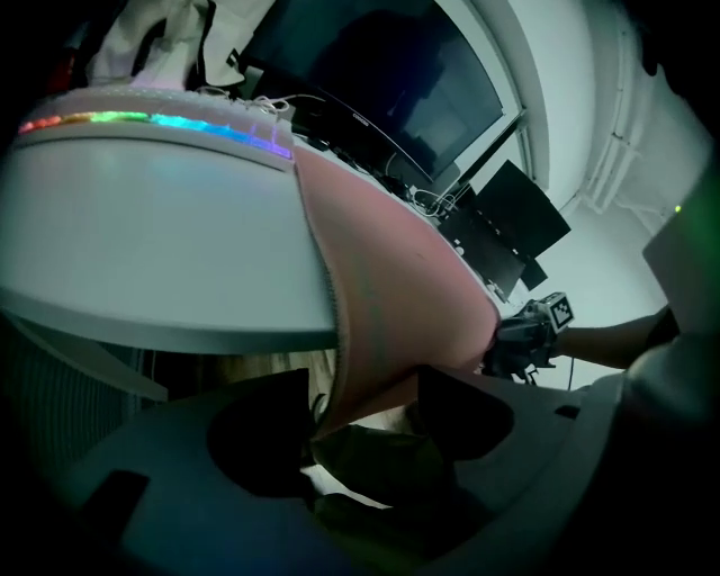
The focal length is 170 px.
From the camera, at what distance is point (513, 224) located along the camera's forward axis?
0.526m

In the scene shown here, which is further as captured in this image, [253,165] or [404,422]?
[404,422]

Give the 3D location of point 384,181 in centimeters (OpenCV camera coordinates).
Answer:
(6.9, -32.5, 47.2)

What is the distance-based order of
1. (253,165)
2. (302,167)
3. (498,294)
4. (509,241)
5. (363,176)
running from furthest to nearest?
1. (509,241)
2. (498,294)
3. (363,176)
4. (302,167)
5. (253,165)

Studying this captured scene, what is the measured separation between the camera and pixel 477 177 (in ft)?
3.102

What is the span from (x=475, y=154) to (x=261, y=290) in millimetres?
1279

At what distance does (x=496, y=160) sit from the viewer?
33.41 inches

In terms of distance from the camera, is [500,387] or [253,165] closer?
[500,387]

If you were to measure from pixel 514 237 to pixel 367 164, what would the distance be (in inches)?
25.35

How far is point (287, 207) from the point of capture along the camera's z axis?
101 millimetres

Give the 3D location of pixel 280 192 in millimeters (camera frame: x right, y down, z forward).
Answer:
(-58, -67, 105)

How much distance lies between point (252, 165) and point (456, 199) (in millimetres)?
1365

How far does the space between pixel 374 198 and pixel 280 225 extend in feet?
0.574

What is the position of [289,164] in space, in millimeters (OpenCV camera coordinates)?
(-62, -105, 121)

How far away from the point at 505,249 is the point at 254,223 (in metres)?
0.805

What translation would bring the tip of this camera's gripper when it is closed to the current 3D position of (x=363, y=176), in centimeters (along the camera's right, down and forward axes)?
(-0.3, -32.8, 26.6)

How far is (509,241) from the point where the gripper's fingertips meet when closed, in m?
0.797

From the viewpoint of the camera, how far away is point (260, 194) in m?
0.085

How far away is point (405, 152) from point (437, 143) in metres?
0.102

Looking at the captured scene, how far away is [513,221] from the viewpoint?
51.9cm

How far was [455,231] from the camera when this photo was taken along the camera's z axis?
54.9 centimetres

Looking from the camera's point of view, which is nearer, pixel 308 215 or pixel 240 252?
pixel 240 252

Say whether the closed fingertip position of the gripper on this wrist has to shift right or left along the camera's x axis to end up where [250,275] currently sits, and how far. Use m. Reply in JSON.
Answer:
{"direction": "left", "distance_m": 0.048}

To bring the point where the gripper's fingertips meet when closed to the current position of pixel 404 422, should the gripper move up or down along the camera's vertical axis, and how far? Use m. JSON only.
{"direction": "down", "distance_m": 0.846}

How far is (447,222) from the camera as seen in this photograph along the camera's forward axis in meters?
0.557

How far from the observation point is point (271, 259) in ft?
0.209

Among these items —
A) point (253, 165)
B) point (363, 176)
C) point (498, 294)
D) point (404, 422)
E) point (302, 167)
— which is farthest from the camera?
point (404, 422)
